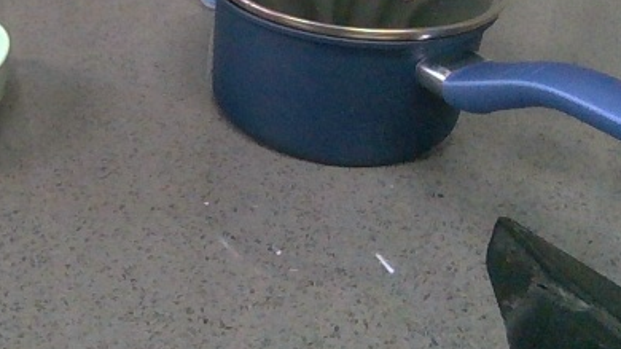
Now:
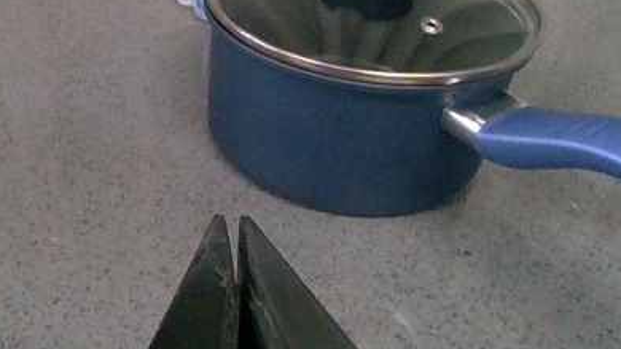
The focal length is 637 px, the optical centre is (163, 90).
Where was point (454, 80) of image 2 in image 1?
[425, 36]
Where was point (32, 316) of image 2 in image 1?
[58, 239]
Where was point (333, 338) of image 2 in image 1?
on the gripper
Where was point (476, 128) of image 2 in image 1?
[443, 77]
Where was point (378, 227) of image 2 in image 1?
[362, 174]
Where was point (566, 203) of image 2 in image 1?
[532, 158]
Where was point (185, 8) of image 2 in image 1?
out of view
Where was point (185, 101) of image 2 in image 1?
[192, 74]
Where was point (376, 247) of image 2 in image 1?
[360, 190]
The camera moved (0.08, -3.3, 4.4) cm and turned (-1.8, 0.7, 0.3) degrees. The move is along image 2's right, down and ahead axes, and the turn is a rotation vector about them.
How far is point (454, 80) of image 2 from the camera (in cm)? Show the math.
Same point in image 1: (425, 36)
Lens distortion: small
Without the rotation = (425, 36) rotated by (1.8, -0.7, -0.3) degrees = (416, 15)
Parallax in y = 15 - 80 = -65 px
Pixels from centre = 15 - 90 = -75 px
Depth = (focal length × move down - pixels from centre × move ahead) / parallax = (637 × (-3.3) - (-75) × 4.4) / (-65) = (-2102.1 - (-330)) / (-65) = -1772.1 / (-65) = 27.3 cm
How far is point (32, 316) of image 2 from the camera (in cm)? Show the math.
Same point in image 1: (58, 239)
Lens distortion: small
Without the rotation = (58, 239) rotated by (1.8, -0.7, -0.3) degrees = (51, 219)
Parallax in y = 219 - 316 = -97 px
Pixels from centre = 219 - 90 = 129 px
Depth = (focal length × move down - pixels from centre × move ahead) / parallax = (637 × (-3.3) - 129 × 4.4) / (-97) = (-2102.1 - 567.6) / (-97) = -2669.7 / (-97) = 27.5 cm
